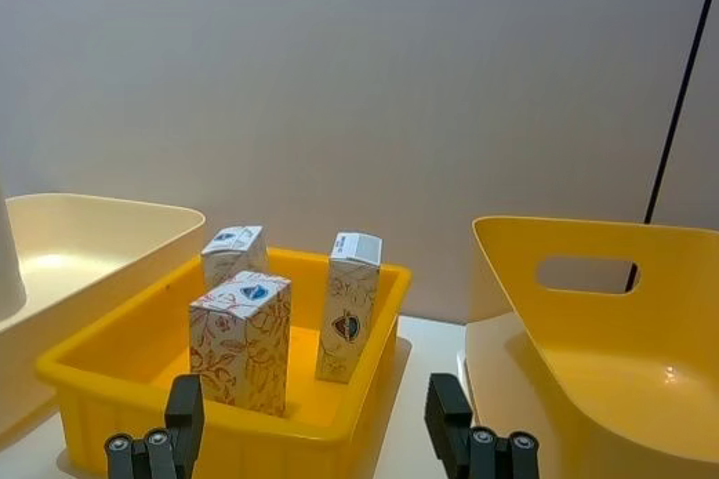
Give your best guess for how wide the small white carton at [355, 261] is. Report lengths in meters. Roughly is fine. My estimate is 0.03m.
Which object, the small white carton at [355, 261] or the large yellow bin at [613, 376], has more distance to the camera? The large yellow bin sits farther back.
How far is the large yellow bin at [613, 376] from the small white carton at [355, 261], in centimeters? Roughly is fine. Best guess: 25cm.
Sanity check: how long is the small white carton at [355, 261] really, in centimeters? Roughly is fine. It's 11cm long.
